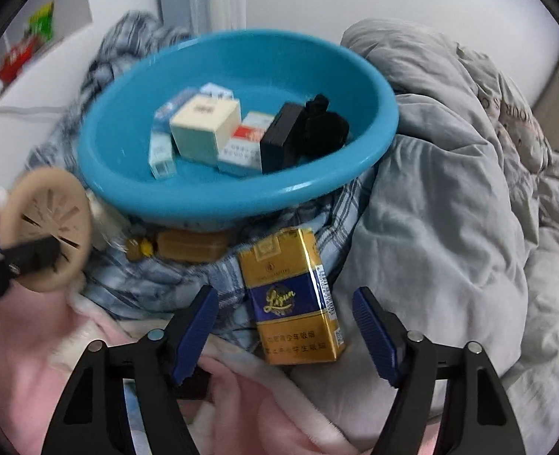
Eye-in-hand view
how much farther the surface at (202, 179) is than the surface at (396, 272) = 4.2in
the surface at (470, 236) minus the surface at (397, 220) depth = -1.7in
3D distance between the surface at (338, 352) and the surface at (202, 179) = 8.4in
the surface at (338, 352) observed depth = 4.8in
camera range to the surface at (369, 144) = 5.7in
